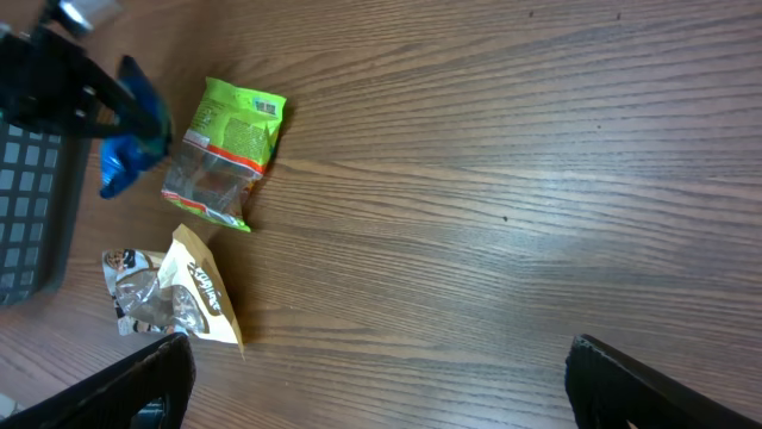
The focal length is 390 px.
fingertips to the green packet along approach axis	353 mm
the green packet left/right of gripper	Left
